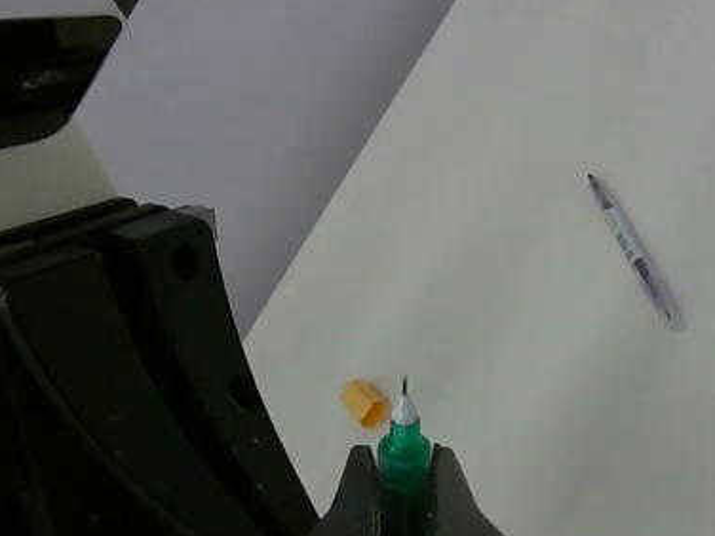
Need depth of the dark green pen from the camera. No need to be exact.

5 in.

